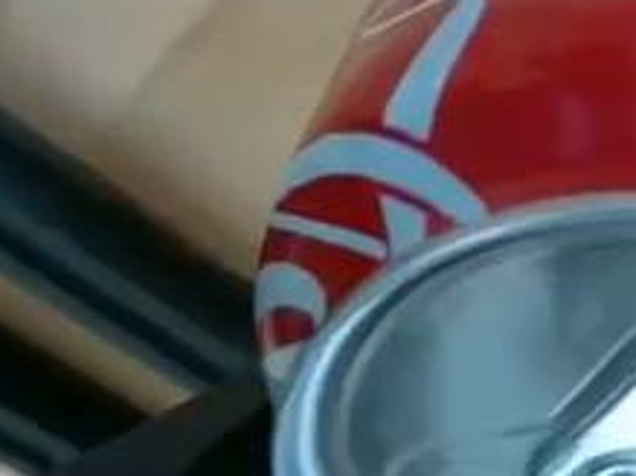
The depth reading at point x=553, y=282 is 2.8 in.
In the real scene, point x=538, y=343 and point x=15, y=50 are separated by 6.6 in, point to point.
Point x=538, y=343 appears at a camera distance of 3.0 in.
